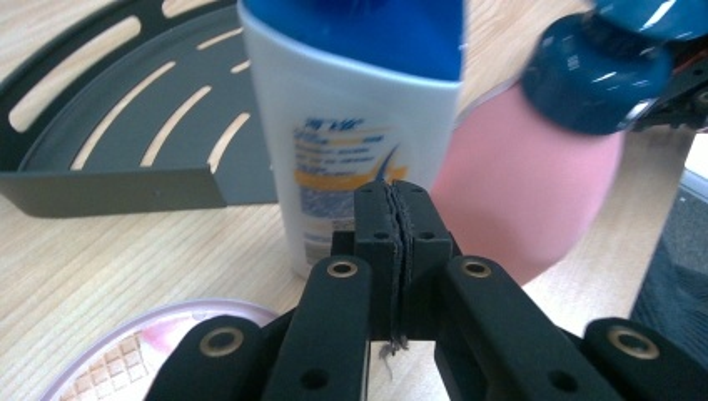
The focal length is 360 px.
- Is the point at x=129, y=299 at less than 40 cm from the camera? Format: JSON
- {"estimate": true}
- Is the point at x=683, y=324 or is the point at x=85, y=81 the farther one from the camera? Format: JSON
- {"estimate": "point at x=85, y=81"}
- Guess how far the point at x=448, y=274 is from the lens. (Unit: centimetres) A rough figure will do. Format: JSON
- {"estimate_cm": 7}
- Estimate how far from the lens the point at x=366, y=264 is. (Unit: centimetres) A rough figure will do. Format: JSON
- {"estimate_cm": 7}
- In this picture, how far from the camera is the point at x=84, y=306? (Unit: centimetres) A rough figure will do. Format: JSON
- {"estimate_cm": 18}
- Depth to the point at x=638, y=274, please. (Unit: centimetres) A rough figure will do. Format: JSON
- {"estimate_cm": 21}
